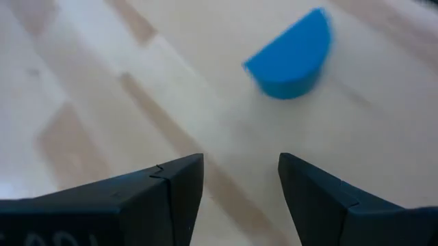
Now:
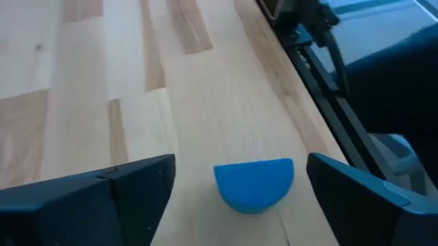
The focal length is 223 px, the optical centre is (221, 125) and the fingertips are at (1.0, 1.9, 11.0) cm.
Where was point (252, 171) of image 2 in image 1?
[284, 44]
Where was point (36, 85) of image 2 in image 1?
[55, 103]
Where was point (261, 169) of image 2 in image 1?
[292, 37]
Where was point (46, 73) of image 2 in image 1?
[56, 88]
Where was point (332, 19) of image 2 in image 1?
out of view
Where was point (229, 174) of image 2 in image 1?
[262, 60]
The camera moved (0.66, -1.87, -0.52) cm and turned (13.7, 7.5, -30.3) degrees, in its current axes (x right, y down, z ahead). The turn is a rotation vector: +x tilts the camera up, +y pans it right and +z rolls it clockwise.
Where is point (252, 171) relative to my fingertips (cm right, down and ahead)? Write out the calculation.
Match in image 1: (284, 44)
Lens distortion: small
Without the rotation = (284, 44) rotated by (-13.7, -7.5, 30.3) degrees = (269, 132)
Shift in y = 132 − 171 = -39 px
Pixels from centre = 132 − 125 = 7 px
Depth = (focal length × move down − pixels from centre × move ahead) / shift = (223 × (-1.87) − 7 × (-0.52)) / (-39) = (-417.01 − (-3.64)) / (-39) = -413.37 / (-39) = 10.6 cm
Right of the camera = (x − centre x) × depth / focal length = (252 − 221) × 10.6 / 223 = 1.5 cm
Down from the camera = (y − centre y) × depth / focal length = (171 − 125) × 10.6 / 223 = 2.2 cm
Offset = (right, down, depth) − fingertips = (1.5, 2.2, 10.6) − (1.0, 1.9, 11.0) = (0.5, 0.3, -0.4) cm
Between the fingers? yes
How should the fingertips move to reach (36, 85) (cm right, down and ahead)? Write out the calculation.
Match in image 1: (55, 103)
Lens distortion: small
Without the rotation = (55, 103) rotated by (-13.7, -7.5, 30.3) degrees = (38, 60)
Shift in y = 60 − 85 = -25 px
Pixels from centre = 60 − 125 = -65 px
Depth = (focal length × move down − pixels from centre × move ahead) / shift = (223 × (-1.87) − (-65) × (-0.52)) / (-25) = (-417.01 − 33.8) / (-25) = -450.81 / (-25) = 18.0 cm
Right of the camera ≈ -15.2 cm
Down from the camera ≈ -3.2 cm
Offset = (right, down, depth) − fingertips = (-15.2, -3.2, 18.0) − (1.0, 1.9, 11.0) = (-16.2, -5.1, 7.0) cm
Between the fingers? no
